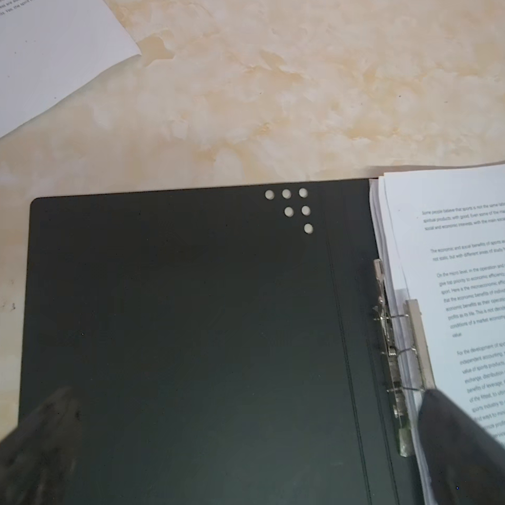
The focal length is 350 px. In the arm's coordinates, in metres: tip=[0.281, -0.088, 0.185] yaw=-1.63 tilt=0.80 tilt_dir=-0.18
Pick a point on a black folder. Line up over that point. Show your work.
Black folder: pixel (201, 307)
Where the gripper would land: (212, 363)
Offset right in the image ≈ -0.009 m
Offset up in the image ≈ 0.038 m
Image right, in the arm's axes = (cos(yaw), sin(yaw)) = (cos(-1.63), sin(-1.63)) = (-0.059, -0.998)
Image up, in the arm's axes = (-sin(yaw), cos(yaw)) = (0.998, -0.059)
Move = offset right · image right + offset up · image up = -0.009 · (-0.059, -0.998) + 0.038 · (0.998, -0.059) = (0.038, 0.007) m
Target = tip + move = (0.281, -0.088) + (0.038, 0.007) = (0.319, -0.081) m
Distance to move = √(0.038² + 0.007²) = 0.039 m
Lined up before the move (within 0.02 m)? 0.039 ≥ 0.02, so no
